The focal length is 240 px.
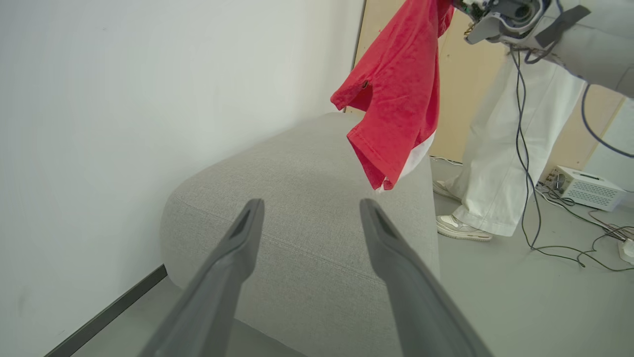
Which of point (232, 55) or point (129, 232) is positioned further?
point (232, 55)

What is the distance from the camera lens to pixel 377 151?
37.5 cm

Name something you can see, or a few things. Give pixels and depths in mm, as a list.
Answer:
- white box (584, 188): 1515 mm
- seat (306, 198): 479 mm

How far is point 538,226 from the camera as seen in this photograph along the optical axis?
4.062ft

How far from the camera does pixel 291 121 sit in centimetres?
115.1

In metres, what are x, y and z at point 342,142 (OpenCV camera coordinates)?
(0.086, -0.090, 0.759)

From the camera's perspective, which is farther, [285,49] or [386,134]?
[285,49]

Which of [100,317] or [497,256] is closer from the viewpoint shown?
[100,317]

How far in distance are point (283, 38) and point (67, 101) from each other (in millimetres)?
677

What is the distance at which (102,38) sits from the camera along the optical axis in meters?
0.377

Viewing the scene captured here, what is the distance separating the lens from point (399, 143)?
1.181ft

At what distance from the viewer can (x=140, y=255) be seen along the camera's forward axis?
58.6 cm

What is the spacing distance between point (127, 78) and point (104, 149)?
0.139m

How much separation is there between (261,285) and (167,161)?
378 mm

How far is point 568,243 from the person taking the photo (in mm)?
1121

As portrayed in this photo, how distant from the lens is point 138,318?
22.12 inches

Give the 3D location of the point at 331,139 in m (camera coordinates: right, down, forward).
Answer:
(0.054, -0.106, 0.793)

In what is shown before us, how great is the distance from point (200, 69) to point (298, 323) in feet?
1.927
